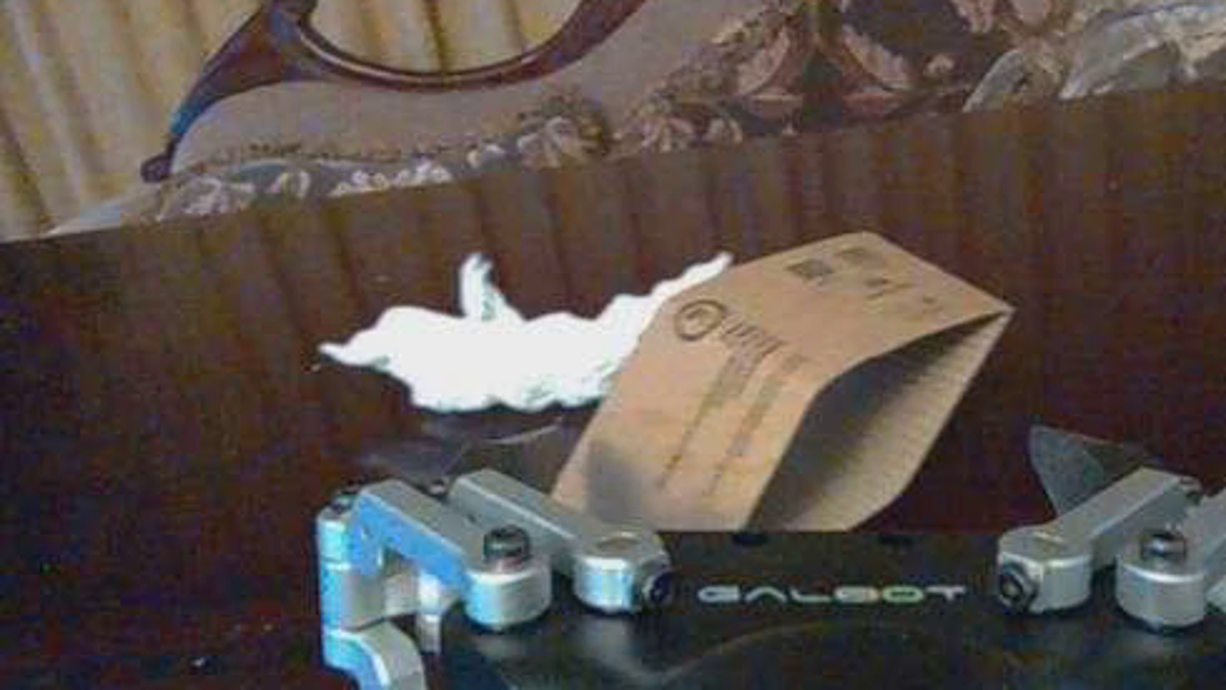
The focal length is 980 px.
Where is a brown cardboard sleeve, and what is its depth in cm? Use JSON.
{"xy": [803, 380], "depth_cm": 20.7}
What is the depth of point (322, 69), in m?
1.704
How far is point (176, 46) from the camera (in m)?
2.222
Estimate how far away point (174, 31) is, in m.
2.211
